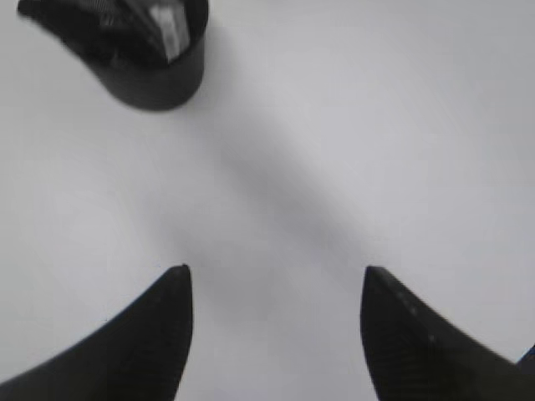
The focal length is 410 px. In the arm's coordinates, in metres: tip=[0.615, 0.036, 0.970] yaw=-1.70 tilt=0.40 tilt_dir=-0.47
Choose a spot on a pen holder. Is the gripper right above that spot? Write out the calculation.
Pen holder: pixel (156, 89)
Where the gripper would land: (235, 230)
Gap right in the picture ≈ -0.050 m
Gap up in the picture ≈ 0.087 m
Picture right, in the arm's axes = (cos(yaw), sin(yaw)) = (cos(-1.70), sin(-1.70)) = (-0.129, -0.992)
Picture up, in the arm's axes = (-sin(yaw), cos(yaw)) = (0.992, -0.129)
Move = gap right × picture right + gap up × picture up = -0.050 × (-0.129, -0.992) + 0.087 × (0.992, -0.129) = (0.093, 0.038) m
Target = tip + move = (0.615, 0.036) + (0.093, 0.038) = (0.708, 0.074) m
Distance to move = √(0.093² + 0.038²) = 0.100 m
Lined up (within 0.02 m)? 0.100 ≥ 0.02, so no
